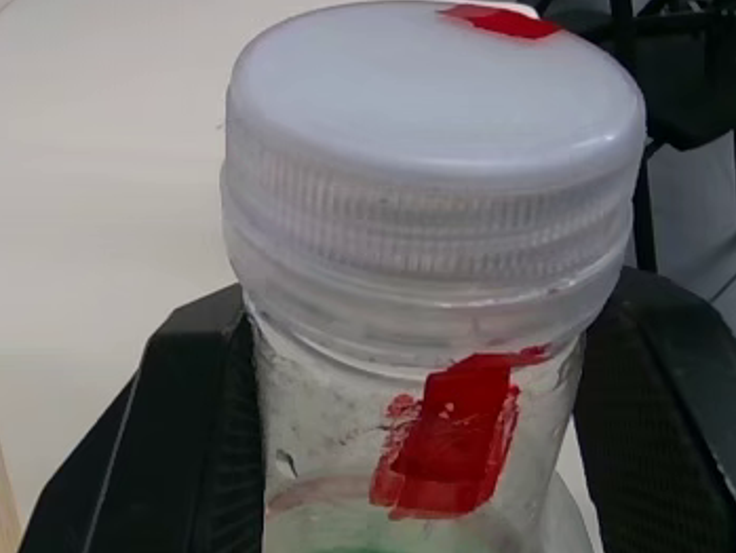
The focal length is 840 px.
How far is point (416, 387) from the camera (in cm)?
6.7
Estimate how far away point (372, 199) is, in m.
0.06
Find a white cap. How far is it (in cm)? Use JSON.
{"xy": [433, 157], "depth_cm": 5.9}
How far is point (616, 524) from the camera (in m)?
0.07
